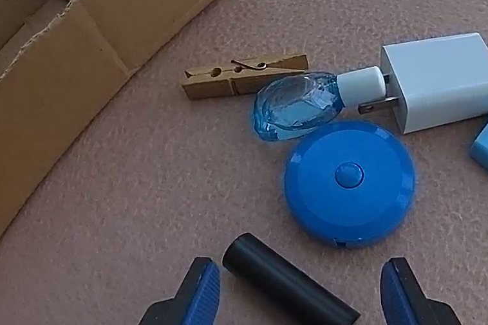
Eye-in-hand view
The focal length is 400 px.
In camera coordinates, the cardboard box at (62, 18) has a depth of 0.14 m.
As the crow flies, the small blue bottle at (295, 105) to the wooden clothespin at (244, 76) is 0.03 m.
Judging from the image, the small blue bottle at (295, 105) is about 0.06 m long.
